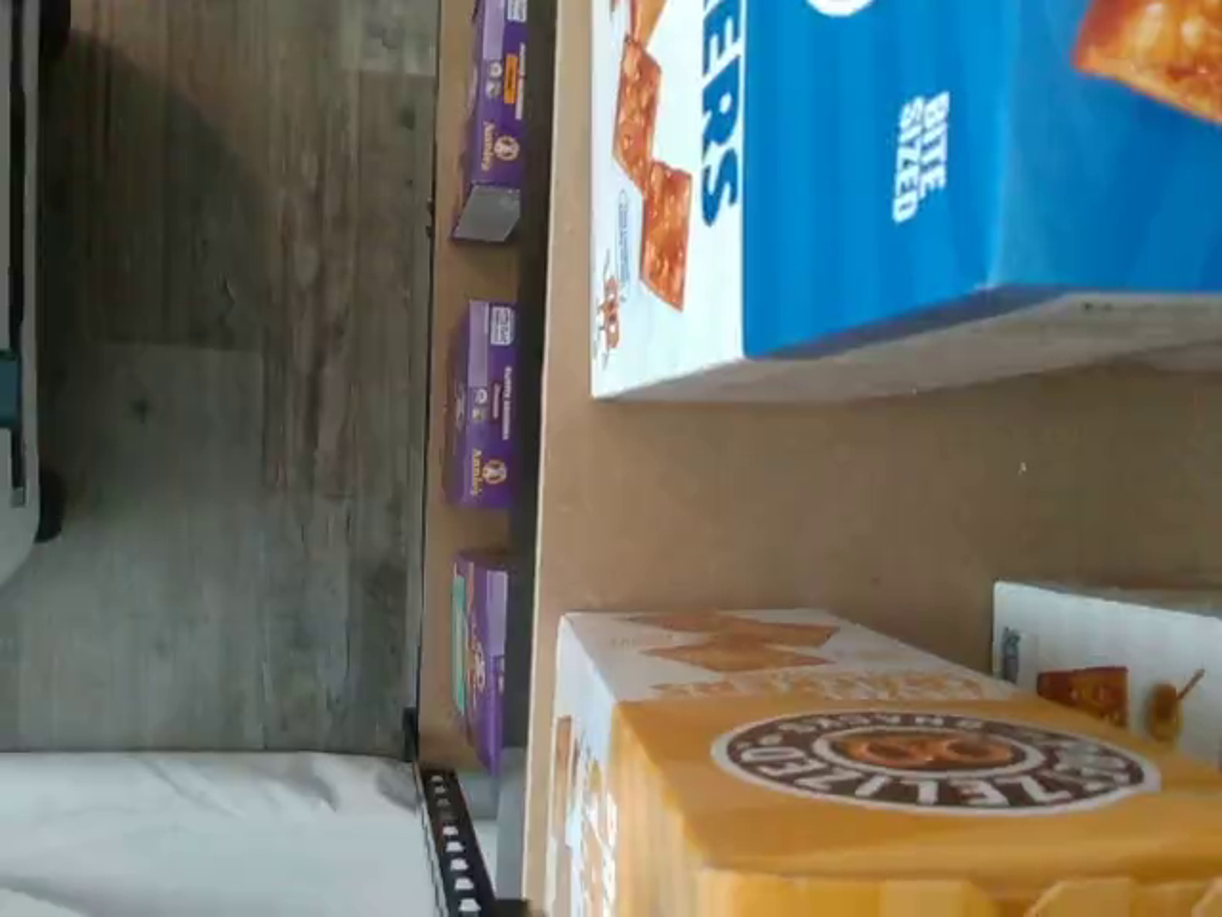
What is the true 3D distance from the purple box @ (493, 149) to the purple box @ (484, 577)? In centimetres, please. About 28.7 centimetres.
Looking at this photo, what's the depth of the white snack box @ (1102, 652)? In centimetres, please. Roughly 29.2 centimetres.
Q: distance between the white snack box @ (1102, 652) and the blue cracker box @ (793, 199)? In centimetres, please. ~17.7 centimetres
